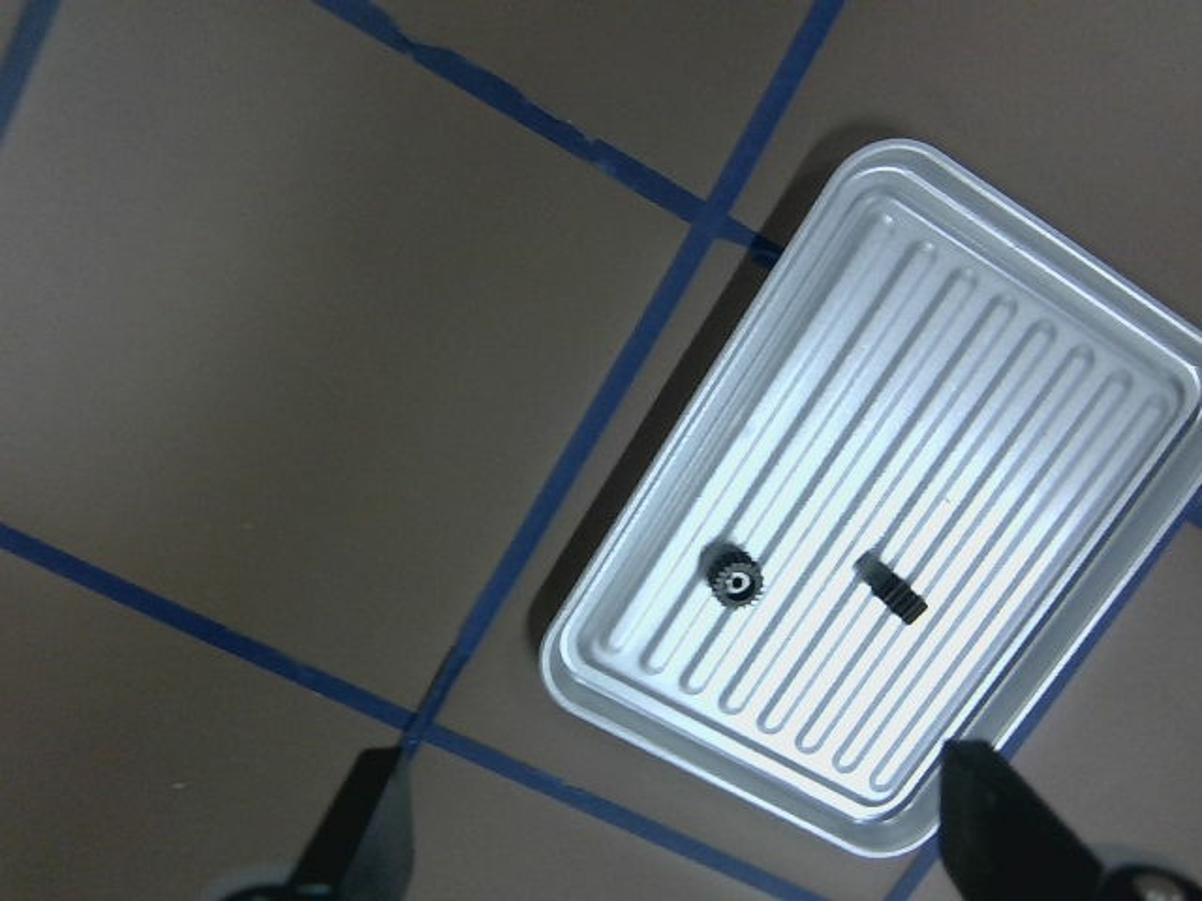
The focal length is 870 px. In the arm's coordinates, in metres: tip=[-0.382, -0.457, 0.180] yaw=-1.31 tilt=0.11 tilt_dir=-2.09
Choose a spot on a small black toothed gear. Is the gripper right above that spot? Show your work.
Small black toothed gear: pixel (733, 573)
Where the gripper would land: (597, 504)
Error right in the picture: about 0.054 m
Error up in the picture: about -0.028 m
Picture right, in the arm's axes = (cos(yaw), sin(yaw)) = (cos(-1.31), sin(-1.31)) = (0.258, -0.966)
Picture up, in the arm's axes = (-sin(yaw), cos(yaw)) = (0.966, 0.258)
Move = error right * picture right + error up * picture up = 0.054 * (0.258, -0.966) + (-0.028) * (0.966, 0.258) = (-0.013, -0.059) m
New position = tip + move = (-0.382, -0.457) + (-0.013, -0.059) = (-0.395, -0.516) m
Length of the move = sqrt((-0.013)^2 + (-0.059)^2) = 0.060 m
Lined up (within 0.02 m)? 0.060 >= 0.02, so no
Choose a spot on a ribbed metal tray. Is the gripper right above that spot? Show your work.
Ribbed metal tray: pixel (941, 395)
Where the gripper would land: (597, 504)
Error right in the picture: about 0.138 m
Error up in the picture: about 0.041 m
Picture right, in the arm's axes = (cos(yaw), sin(yaw)) = (cos(-1.31), sin(-1.31)) = (0.258, -0.966)
Picture up, in the arm's axes = (-sin(yaw), cos(yaw)) = (0.966, 0.258)
Move = error right * picture right + error up * picture up = 0.138 * (0.258, -0.966) + 0.041 * (0.966, 0.258) = (0.075, -0.123) m
New position = tip + move = (-0.382, -0.457) + (0.075, -0.123) = (-0.307, -0.580) m
Length of the move = sqrt(0.075^2 + (-0.123)^2) = 0.144 m
Lined up (within 0.02 m)? 0.144 >= 0.02, so no
